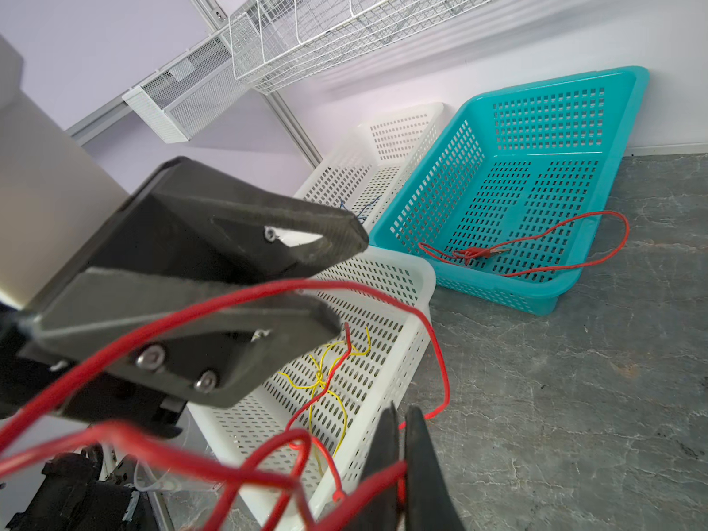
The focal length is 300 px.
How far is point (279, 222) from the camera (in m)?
0.11
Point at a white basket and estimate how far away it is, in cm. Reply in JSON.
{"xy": [188, 93], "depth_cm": 56.0}
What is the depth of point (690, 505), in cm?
21.8
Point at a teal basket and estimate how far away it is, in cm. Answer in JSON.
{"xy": [519, 167], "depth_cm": 52.3}
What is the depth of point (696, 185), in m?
0.36
